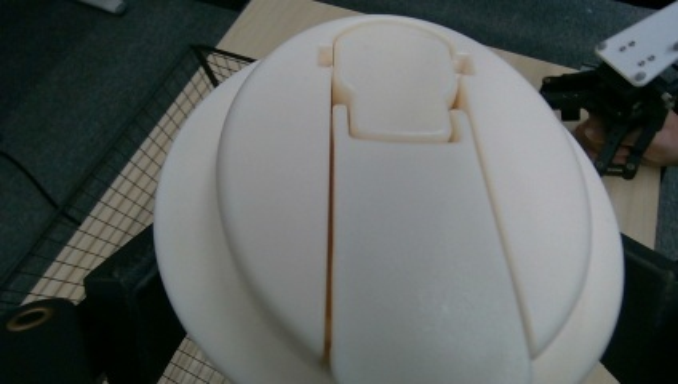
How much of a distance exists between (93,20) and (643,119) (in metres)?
1.872

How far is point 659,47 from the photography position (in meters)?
0.288

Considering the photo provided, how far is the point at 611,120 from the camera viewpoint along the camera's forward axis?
0.336 meters

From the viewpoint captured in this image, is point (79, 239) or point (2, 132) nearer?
point (79, 239)

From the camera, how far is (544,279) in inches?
2.11

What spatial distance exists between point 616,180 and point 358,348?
480mm

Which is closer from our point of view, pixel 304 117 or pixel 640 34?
pixel 304 117

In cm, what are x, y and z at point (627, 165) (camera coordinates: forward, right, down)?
(31.7, 26.6, -2.5)

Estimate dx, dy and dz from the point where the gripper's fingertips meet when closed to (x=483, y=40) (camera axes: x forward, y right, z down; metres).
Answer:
(1.231, 0.553, -0.598)

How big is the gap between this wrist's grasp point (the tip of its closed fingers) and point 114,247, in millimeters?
396

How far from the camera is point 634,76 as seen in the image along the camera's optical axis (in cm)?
29.3

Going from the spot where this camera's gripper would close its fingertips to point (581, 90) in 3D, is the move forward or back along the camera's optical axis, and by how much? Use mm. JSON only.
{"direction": "forward", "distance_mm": 245}

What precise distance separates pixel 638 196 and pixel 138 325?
1.648 ft

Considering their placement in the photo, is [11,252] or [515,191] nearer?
[515,191]

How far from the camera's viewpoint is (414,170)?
5.9cm

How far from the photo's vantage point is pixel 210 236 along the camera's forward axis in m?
0.062

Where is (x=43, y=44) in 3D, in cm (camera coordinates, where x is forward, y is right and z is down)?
(141.6, -121.2, -60.9)

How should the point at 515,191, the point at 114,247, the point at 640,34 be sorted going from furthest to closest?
the point at 114,247 → the point at 640,34 → the point at 515,191

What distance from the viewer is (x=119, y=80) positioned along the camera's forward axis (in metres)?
1.319

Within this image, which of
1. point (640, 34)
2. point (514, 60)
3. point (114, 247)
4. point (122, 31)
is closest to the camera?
point (640, 34)

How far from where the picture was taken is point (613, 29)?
4.393 ft

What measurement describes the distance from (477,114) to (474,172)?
1.4 cm

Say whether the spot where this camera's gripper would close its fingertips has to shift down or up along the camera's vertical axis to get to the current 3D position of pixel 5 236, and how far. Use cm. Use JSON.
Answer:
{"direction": "down", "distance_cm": 12.9}

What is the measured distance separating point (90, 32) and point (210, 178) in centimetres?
182.5

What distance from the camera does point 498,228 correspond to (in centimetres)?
5.7

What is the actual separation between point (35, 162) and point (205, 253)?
1.519m

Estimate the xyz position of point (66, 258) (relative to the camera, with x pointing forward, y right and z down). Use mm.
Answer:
(394, -312, 76)
